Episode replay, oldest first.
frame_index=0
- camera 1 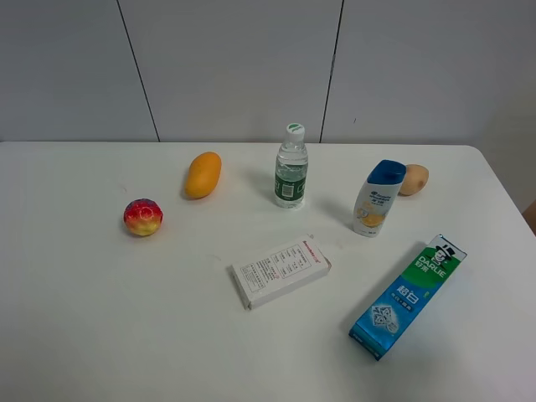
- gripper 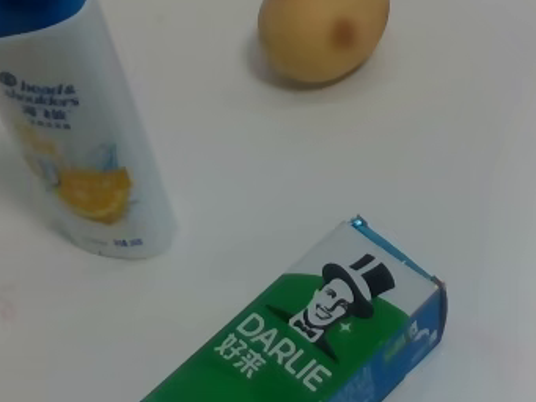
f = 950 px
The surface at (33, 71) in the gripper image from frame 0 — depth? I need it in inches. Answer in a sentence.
The depth at the surface at (33, 71) in the gripper image from frame 0 is 15.3 inches.

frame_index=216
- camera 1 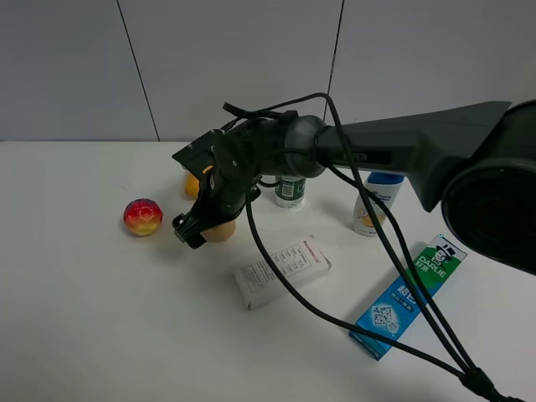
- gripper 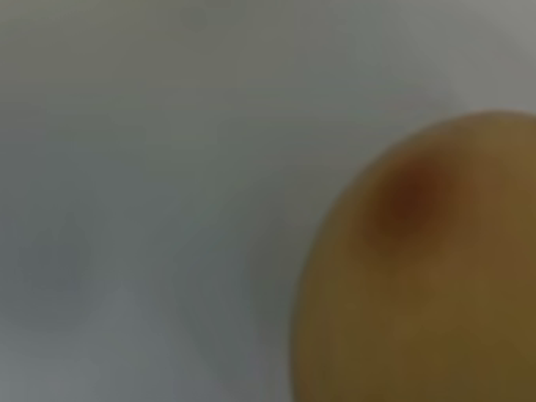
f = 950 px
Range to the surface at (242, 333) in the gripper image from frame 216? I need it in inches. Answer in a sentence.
Relative to the camera, the surface at (242, 333) in the gripper image from frame 216 sits at a depth of 6.9 inches.

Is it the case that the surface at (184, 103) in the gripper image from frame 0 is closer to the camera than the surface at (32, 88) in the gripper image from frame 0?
No

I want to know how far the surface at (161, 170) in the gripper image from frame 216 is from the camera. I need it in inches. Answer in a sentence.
The range from the camera to the surface at (161, 170) in the gripper image from frame 216 is 7.0 inches.

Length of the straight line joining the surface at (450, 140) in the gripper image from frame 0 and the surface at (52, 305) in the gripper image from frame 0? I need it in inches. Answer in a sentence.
The distance separating the surface at (450, 140) in the gripper image from frame 0 and the surface at (52, 305) in the gripper image from frame 0 is roughly 8.8 inches.

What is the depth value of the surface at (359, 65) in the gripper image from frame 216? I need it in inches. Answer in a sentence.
Relative to the camera, the surface at (359, 65) in the gripper image from frame 216 sits at a depth of 6.9 inches.

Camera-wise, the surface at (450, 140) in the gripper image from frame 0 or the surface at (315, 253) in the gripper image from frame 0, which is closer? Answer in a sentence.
The surface at (450, 140) in the gripper image from frame 0 and the surface at (315, 253) in the gripper image from frame 0 differ in depth, and the closer of them is the surface at (315, 253) in the gripper image from frame 0.

